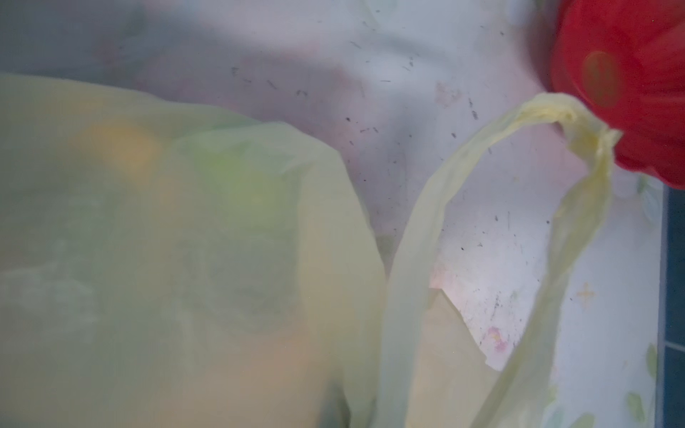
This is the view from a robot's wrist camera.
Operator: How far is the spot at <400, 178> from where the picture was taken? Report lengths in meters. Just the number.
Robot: 0.230
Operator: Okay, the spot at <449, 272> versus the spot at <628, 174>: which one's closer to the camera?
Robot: spot at <449, 272>
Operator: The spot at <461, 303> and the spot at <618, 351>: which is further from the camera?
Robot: spot at <618, 351>
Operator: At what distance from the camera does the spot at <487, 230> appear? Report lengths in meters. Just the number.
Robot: 0.248
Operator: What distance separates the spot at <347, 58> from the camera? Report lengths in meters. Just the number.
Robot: 0.223
